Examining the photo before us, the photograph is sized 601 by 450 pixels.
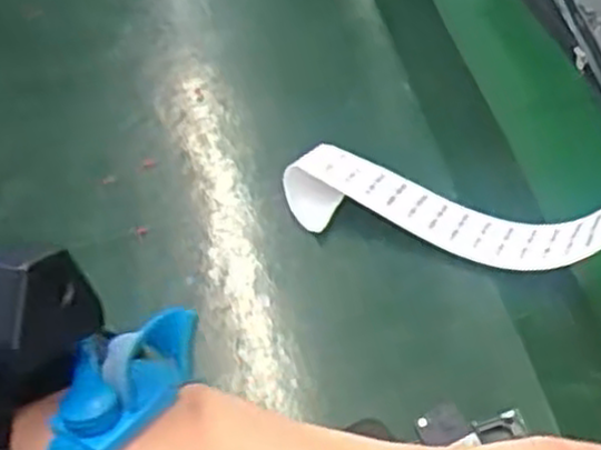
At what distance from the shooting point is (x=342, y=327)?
0.396 metres

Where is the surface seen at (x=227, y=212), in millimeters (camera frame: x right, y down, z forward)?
(-37, -6, 451)

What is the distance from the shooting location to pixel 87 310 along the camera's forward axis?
252 millimetres

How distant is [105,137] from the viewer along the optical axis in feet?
1.601

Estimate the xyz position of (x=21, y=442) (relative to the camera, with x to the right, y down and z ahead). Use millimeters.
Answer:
(-81, 64, 258)

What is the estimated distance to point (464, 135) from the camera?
18.95 inches

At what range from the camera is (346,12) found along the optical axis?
56.9 centimetres

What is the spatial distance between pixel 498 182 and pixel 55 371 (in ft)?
0.987

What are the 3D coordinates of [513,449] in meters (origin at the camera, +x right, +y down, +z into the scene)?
(0.068, 0.072, 0.267)

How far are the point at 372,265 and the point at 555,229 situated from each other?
91 mm

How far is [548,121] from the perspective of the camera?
0.533m

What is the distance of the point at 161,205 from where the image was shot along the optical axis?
455mm

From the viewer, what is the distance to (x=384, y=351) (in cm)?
38.8

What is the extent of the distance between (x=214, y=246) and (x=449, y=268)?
0.118 m

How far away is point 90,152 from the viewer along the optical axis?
480 mm
